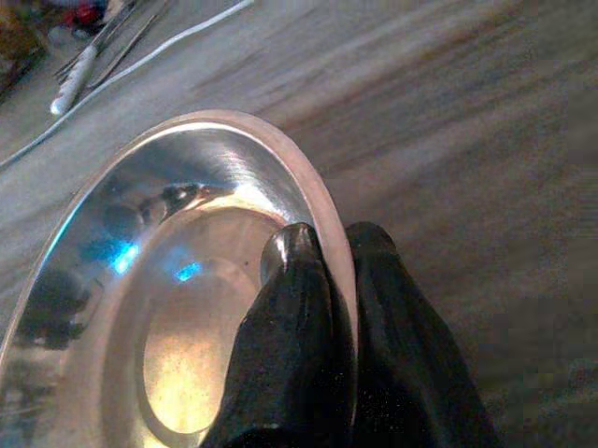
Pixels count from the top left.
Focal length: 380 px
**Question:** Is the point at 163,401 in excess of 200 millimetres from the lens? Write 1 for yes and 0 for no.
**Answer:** 0

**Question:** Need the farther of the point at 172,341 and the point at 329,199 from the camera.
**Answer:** the point at 172,341

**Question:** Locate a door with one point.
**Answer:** no door in view

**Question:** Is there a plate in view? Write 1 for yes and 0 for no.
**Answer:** 1

